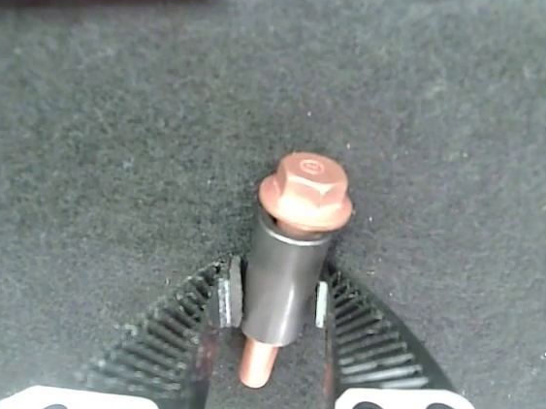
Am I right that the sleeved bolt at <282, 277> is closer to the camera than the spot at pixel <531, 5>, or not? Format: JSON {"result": false}
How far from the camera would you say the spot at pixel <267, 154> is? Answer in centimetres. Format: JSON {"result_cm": 10.3}
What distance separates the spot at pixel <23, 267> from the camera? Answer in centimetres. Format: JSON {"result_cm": 12.1}
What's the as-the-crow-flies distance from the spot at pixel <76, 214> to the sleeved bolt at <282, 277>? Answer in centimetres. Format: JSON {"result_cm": 5.5}
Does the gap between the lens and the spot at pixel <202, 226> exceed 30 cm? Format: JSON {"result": false}
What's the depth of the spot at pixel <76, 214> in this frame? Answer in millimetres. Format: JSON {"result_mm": 112}
